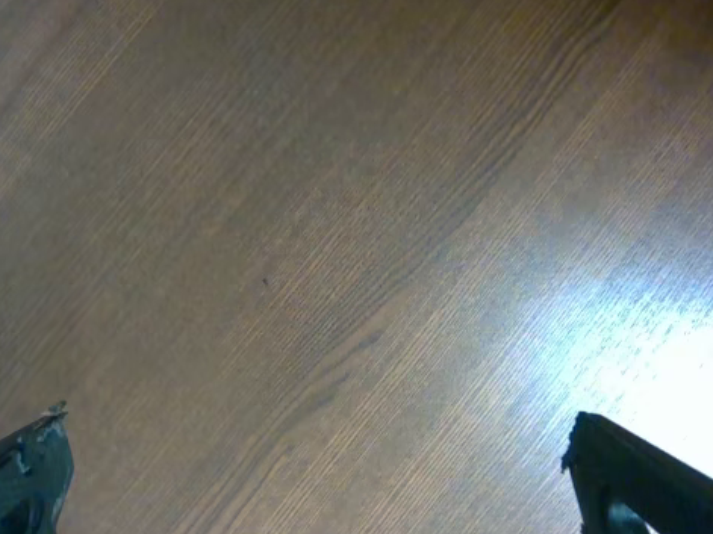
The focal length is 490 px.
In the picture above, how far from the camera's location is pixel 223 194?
0.34m

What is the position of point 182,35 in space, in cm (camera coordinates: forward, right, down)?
(35.4, -13.0, -17.3)

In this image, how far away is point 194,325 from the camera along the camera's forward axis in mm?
333

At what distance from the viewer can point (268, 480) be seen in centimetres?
32.6

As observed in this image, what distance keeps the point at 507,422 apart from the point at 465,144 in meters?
0.19

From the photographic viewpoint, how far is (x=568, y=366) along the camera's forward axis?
34.6 centimetres

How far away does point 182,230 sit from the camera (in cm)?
33.9

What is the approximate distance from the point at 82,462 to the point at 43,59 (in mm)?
296

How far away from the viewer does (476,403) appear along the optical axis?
34.0cm

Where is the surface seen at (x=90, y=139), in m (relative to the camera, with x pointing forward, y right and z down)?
(0.341, -0.196, -0.094)

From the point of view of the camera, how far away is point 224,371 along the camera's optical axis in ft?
1.09

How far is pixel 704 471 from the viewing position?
0.34 m

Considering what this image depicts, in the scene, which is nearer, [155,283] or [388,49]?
[155,283]

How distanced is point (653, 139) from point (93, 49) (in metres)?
0.41

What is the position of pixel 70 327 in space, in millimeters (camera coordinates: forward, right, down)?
(327, -202, 43)

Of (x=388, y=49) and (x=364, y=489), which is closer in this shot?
(x=364, y=489)

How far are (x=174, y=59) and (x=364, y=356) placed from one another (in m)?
0.26

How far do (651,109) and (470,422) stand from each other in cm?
25.6

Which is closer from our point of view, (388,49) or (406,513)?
(406,513)

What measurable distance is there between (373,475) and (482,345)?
4.49 inches

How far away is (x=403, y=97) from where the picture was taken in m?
0.36
